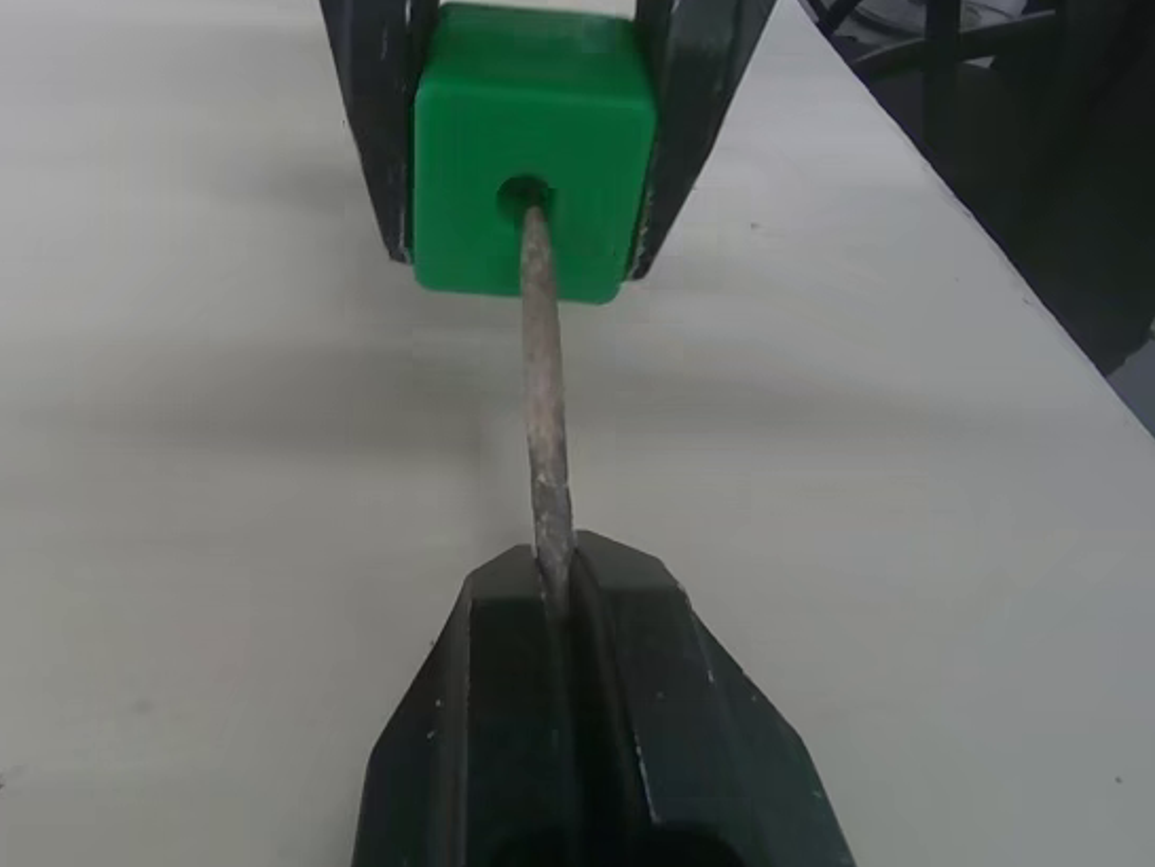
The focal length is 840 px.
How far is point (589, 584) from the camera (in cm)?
7.8
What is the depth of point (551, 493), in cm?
9.8
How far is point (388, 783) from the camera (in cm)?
6.5
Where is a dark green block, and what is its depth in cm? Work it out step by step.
Location: (529, 91)
Endpoints: (414, 144), (646, 162)
Apparent size = sqrt((646 - 414)^2 + (162 - 144)^2) = 233 px
True size ≈ 2.8 cm
Depth = focal length * true size / apparent size = 840 * 2.8 / 233 = 10.1 cm
